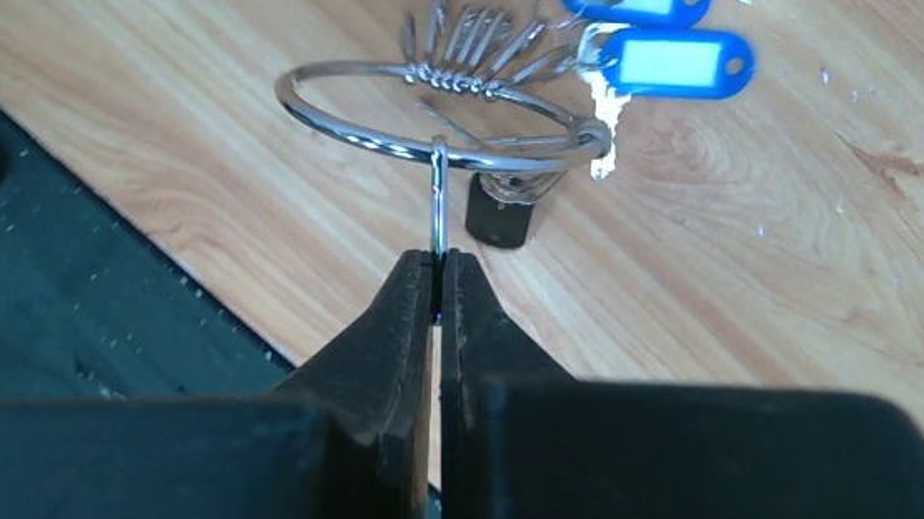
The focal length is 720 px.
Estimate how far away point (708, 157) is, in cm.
24.0
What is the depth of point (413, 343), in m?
0.093
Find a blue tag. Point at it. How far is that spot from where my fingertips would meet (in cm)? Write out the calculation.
Where the fingertips would meet: pixel (406, 265), depth ≈ 14.9 cm
Blue tag: pixel (695, 65), depth ≈ 23.1 cm
Ahead = object depth - fingertip depth = 23.1 - 14.9 = 8.2 cm
Right of the fingertips ≈ 9.0 cm
Down from the fingertips ≈ -5.5 cm
Distance = √(ahead² + right² + down²) = √(8.2² + 9.0² + (-5.5)²) = 13.4 cm
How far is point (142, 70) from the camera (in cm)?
27.2
